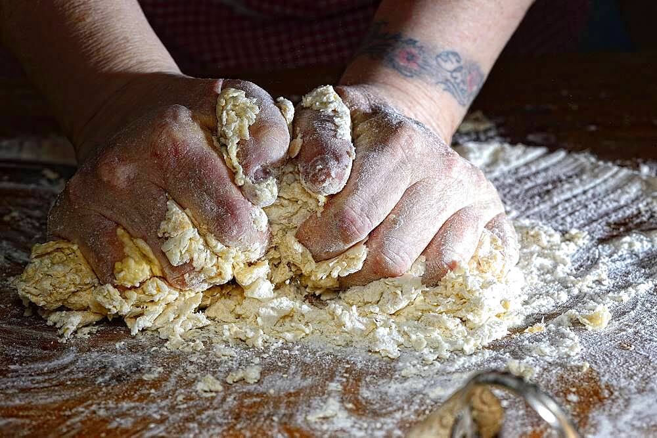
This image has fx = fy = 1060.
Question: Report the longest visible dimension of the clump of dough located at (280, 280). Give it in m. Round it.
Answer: 0.27

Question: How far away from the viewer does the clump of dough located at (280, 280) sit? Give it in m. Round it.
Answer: 0.53

